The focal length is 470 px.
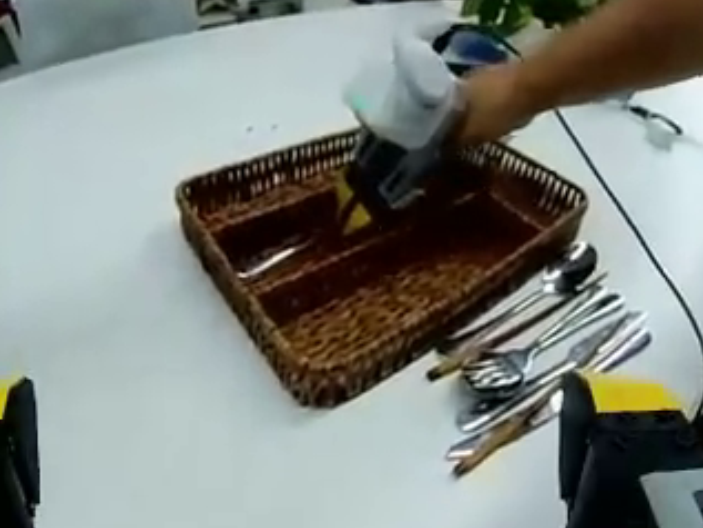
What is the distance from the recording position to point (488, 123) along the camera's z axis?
0.343 metres

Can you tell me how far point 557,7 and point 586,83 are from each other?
53.7 centimetres

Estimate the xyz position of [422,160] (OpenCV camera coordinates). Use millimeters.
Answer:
(58, -81, 367)

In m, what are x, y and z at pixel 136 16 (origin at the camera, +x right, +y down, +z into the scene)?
(-0.517, -0.595, 0.939)

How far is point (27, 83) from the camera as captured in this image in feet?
2.465

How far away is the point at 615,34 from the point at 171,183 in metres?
0.474

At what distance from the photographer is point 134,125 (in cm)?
61.3

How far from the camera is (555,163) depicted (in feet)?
1.935

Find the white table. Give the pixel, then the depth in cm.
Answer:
(105, 151), 55.2 cm

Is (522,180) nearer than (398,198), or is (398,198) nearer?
(398,198)

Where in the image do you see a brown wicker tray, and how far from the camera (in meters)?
(311, 313), 0.376 meters

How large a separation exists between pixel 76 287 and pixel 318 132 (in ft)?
1.229

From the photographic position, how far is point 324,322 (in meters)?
0.371

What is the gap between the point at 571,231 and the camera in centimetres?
43.7

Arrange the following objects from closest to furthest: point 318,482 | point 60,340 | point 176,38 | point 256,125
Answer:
point 318,482
point 60,340
point 256,125
point 176,38

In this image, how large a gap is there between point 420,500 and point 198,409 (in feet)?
0.531

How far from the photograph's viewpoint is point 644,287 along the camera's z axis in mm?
418

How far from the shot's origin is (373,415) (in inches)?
12.53

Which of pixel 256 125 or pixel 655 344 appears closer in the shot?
pixel 655 344
